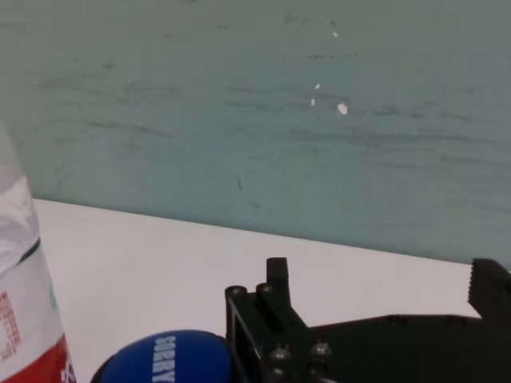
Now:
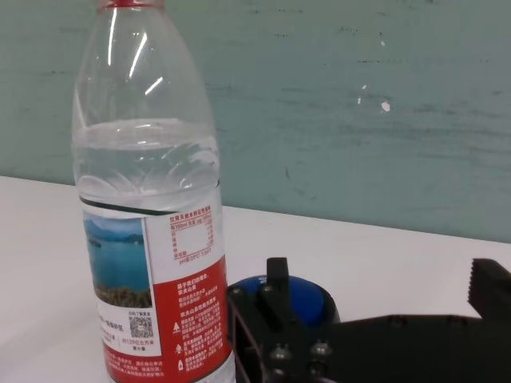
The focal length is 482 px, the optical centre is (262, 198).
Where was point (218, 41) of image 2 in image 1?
[154, 34]
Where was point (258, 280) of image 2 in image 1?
[156, 342]
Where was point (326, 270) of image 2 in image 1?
hidden
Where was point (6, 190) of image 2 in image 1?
out of view
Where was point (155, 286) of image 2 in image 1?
out of view
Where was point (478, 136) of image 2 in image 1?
[448, 142]
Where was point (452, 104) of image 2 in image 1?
[417, 106]
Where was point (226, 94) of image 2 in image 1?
[167, 95]
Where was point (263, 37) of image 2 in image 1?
[203, 28]
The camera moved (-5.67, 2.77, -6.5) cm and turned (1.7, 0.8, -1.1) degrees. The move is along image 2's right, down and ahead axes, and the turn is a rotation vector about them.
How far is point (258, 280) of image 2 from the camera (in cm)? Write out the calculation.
Same point in image 1: (156, 342)
Lens distortion: small
With the camera's turn undone = (156, 342) rotated by (-1.7, -0.8, 1.1) degrees = (145, 356)
Shift in x = 145 - 258 = -113 px
Pixels from centre = 145 - 262 = -117 px
Depth = (focal length * move right - pixels from centre * move ahead) / shift = (482 * (-5.67) - (-117) * (-6.5)) / (-113) = (-2732.94 - 760.5) / (-113) = -3493.44 / (-113) = 30.9 cm
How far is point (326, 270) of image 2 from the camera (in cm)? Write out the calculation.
Same point in image 1: hidden, so can't triangulate
Depth by eye ~ 41.6 cm
